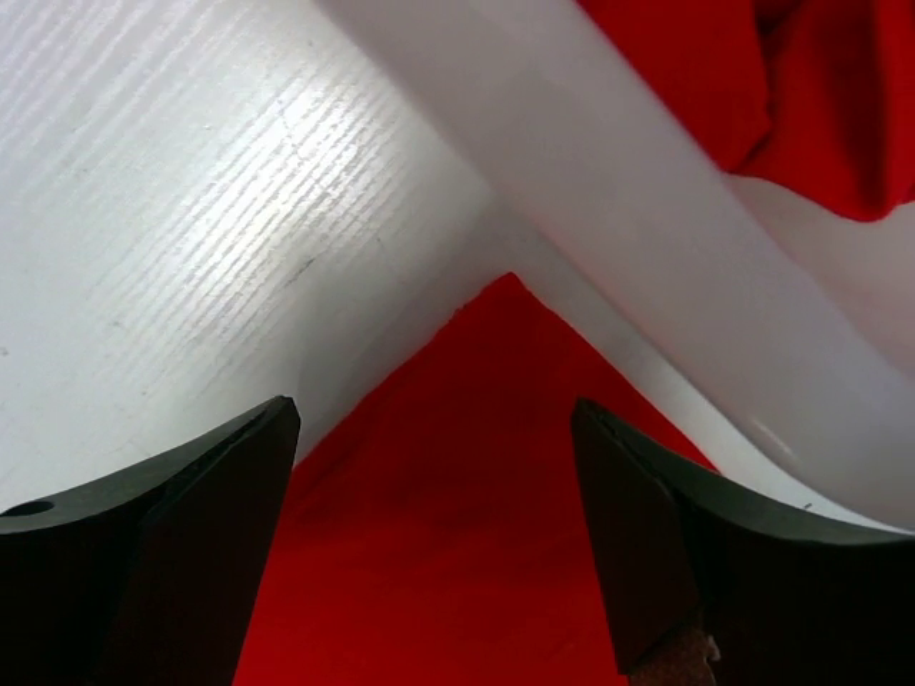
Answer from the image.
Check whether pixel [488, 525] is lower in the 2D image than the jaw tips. Yes.
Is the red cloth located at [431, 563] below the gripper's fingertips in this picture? Yes.
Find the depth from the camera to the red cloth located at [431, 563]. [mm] 174mm.
